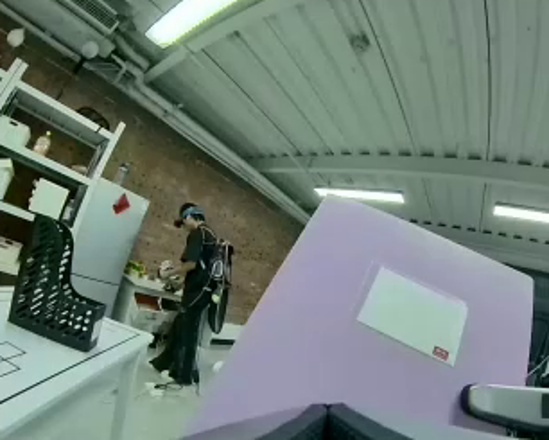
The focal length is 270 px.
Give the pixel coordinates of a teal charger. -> I can't tell, because I don't see any teal charger.
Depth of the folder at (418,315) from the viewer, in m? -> It's about 0.19 meters away.
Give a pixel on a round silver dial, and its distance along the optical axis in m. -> I don't see any round silver dial in this image.
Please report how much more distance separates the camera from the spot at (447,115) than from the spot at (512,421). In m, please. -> Roughly 2.00 meters.
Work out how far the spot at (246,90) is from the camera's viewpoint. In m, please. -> 2.99 meters, roughly.
